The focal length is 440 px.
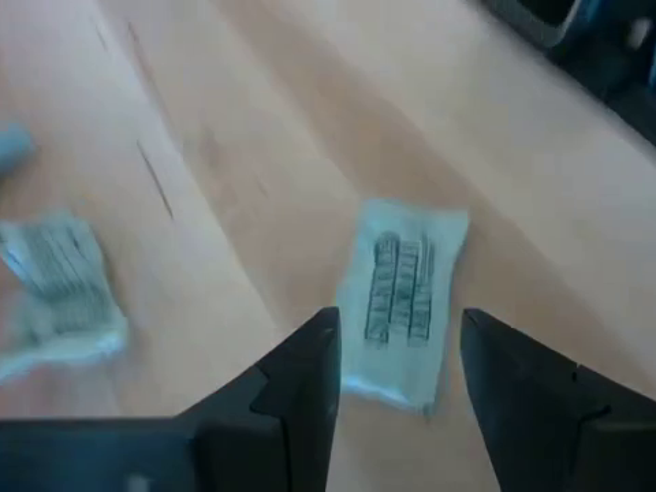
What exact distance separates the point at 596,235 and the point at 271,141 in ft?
0.393

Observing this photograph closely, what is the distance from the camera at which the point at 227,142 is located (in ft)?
0.559

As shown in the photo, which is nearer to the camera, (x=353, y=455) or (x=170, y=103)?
(x=353, y=455)

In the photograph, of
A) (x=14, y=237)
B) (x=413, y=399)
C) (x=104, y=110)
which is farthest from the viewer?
(x=104, y=110)

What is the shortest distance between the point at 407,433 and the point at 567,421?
6.6 centimetres

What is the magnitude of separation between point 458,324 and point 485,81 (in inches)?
4.13

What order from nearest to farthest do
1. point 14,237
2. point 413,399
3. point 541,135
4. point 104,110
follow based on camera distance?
point 413,399 < point 14,237 < point 541,135 < point 104,110

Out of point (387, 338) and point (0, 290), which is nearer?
point (387, 338)

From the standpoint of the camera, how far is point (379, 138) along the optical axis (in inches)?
6.57

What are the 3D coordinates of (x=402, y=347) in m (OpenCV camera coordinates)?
(0.020, 0.028, 0.119)

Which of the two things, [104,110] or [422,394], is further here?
[104,110]

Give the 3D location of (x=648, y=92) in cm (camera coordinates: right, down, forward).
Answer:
(12.2, -5.9, 15.8)

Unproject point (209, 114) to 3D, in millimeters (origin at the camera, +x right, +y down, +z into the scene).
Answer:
(-46, -52, 177)

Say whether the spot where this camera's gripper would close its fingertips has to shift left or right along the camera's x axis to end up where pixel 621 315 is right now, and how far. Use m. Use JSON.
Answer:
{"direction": "right", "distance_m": 0.071}

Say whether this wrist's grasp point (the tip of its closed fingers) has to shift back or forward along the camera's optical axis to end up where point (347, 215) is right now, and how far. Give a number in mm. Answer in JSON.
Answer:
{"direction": "forward", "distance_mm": 44}

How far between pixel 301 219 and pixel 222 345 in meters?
0.049

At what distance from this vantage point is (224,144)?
170 millimetres

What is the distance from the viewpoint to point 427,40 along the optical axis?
0.188 m

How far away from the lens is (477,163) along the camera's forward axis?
158 mm

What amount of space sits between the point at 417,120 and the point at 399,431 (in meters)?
0.113

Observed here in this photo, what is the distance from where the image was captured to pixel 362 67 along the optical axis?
18.4 centimetres

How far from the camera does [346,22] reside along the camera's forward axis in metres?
0.196

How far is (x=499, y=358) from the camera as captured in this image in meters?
0.080

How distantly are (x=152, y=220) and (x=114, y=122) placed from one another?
51mm

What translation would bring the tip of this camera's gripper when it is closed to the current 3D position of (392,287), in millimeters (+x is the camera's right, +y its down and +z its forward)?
(0, -8, 18)

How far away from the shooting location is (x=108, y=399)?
4.95 inches

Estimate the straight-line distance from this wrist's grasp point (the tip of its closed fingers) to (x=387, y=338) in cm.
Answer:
1.3
